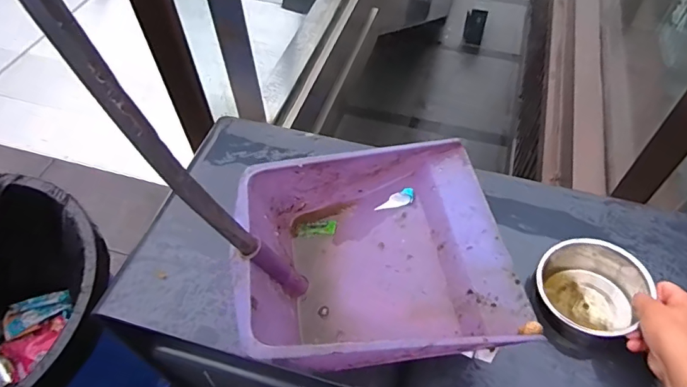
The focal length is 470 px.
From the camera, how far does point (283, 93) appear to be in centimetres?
195.1

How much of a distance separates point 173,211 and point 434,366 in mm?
407

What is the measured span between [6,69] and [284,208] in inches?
92.98

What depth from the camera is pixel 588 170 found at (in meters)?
1.753

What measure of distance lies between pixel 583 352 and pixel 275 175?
42.5 centimetres

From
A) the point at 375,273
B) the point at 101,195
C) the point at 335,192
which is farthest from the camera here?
the point at 101,195

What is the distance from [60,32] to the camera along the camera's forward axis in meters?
0.268

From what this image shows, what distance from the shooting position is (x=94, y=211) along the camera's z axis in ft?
5.754

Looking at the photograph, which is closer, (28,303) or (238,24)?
(28,303)

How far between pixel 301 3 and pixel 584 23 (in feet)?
4.729

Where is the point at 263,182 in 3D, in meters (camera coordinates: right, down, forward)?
(-0.091, -0.013, 0.539)

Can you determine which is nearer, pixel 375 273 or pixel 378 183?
pixel 375 273

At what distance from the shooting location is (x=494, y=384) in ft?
1.713

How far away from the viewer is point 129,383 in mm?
1235

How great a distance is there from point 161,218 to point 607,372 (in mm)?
601

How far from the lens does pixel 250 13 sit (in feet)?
8.106

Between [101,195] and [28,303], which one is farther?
[101,195]

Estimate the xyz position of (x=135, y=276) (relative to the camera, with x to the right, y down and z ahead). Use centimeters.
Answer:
(-26.5, 10.6, 60.7)

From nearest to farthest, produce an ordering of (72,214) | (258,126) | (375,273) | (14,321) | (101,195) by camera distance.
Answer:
1. (375,273)
2. (258,126)
3. (72,214)
4. (14,321)
5. (101,195)

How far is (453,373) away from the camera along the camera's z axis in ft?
1.756

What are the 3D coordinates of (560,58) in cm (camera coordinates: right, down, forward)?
(110.7, -68.9, 232.5)

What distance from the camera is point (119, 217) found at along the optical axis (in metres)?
1.776

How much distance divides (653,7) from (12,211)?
256.3cm
